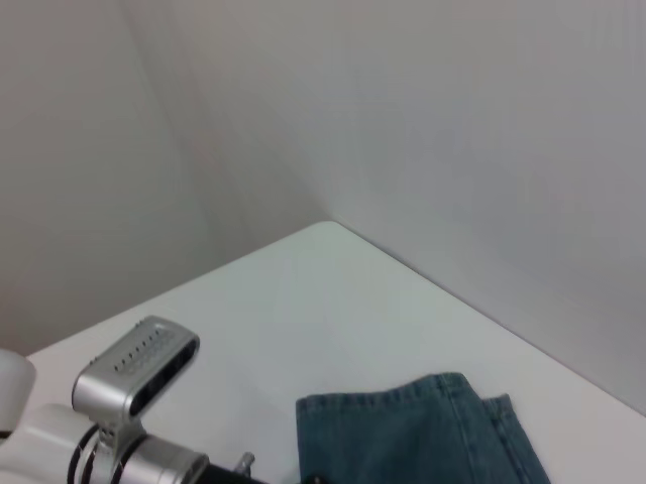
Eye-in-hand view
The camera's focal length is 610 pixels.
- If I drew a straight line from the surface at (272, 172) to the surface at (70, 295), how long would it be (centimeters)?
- It comes to 70.2 cm.
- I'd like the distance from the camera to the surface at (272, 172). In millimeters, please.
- 1066 mm or so.
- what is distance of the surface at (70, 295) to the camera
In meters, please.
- About 1.469 m.
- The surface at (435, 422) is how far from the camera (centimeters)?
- I'd say 56.2 cm.
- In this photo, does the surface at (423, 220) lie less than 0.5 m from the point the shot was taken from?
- No
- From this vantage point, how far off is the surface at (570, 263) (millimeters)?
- Its depth is about 513 mm.
